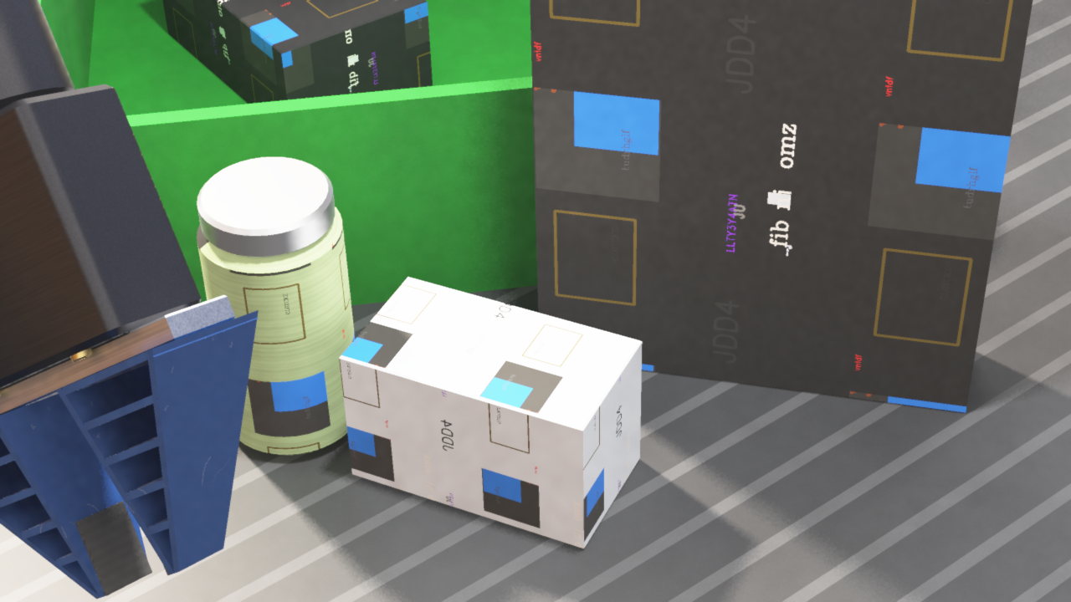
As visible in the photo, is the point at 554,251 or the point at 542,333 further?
the point at 554,251

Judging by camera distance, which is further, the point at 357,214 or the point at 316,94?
the point at 316,94

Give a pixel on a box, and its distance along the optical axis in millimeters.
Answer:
(494, 409), 781 millimeters

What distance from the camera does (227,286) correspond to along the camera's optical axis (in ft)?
2.615

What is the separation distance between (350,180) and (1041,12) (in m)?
0.507

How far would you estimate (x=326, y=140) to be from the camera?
886mm

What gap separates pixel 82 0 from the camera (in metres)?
1.137

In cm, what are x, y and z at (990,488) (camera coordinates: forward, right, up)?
(83.3, 20.6, -8.5)

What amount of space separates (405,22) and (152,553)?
0.387m

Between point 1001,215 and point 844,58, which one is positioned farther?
point 1001,215

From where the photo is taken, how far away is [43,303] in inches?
16.44

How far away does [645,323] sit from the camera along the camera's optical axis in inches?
34.78

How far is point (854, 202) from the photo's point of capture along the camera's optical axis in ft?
2.672

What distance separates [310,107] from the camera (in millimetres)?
875

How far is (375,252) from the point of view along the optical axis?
3.053ft

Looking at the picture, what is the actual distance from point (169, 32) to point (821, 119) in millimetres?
521

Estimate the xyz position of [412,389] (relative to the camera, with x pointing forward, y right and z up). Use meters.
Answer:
(0.796, -0.053, -0.038)

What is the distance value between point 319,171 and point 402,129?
87mm
